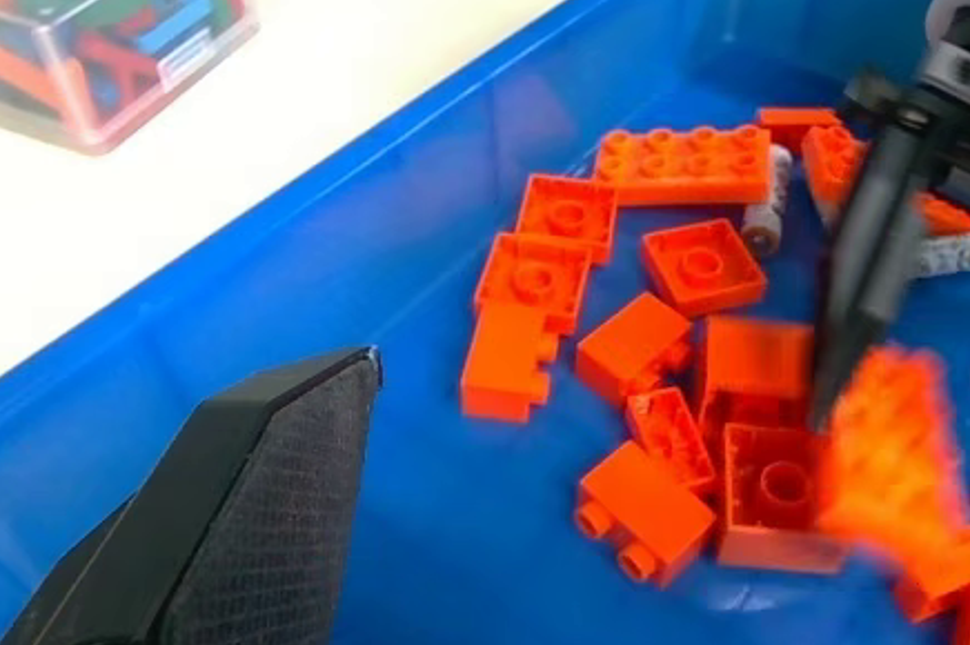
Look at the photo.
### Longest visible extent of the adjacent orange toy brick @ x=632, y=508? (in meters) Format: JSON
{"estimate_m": 0.031}

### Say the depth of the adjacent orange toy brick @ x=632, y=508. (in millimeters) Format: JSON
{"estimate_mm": 207}

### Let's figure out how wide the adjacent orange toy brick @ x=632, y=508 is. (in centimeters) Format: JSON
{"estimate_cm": 2.0}

